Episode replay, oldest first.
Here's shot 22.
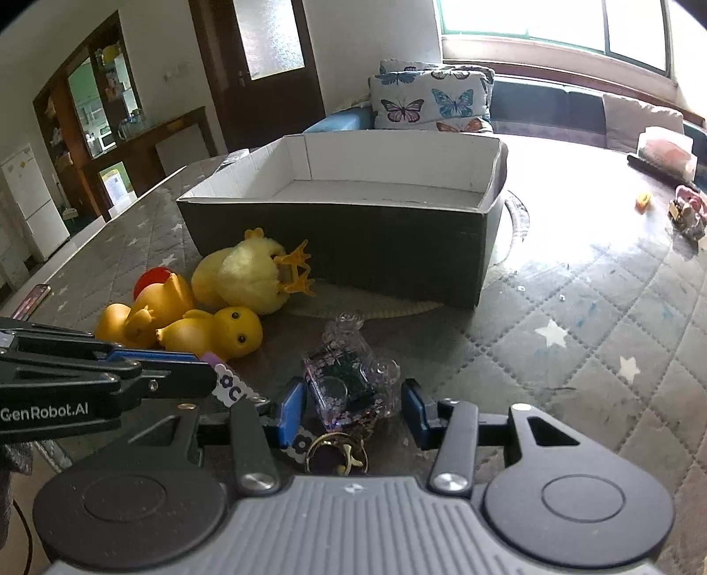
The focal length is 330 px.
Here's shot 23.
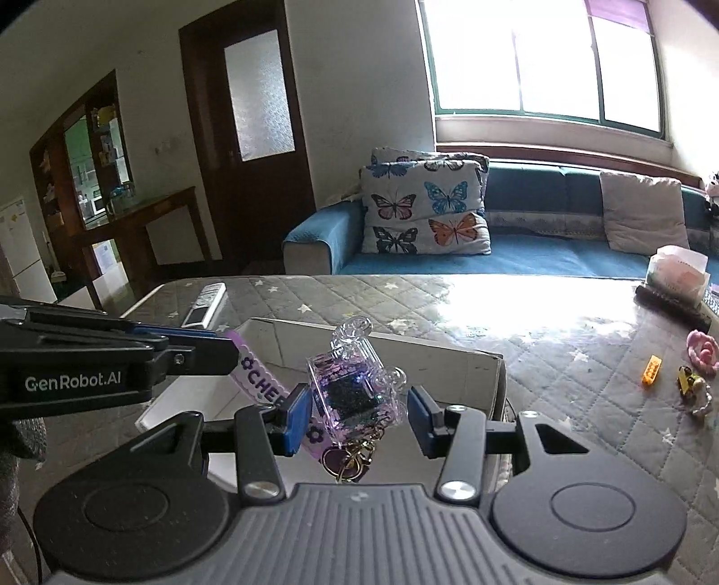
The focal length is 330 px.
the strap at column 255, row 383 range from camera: 16.7cm
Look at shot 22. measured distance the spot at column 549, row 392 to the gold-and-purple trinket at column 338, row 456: 11.9cm
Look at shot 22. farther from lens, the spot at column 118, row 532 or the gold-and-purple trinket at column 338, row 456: the gold-and-purple trinket at column 338, row 456
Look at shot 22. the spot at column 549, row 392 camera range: 15.6cm
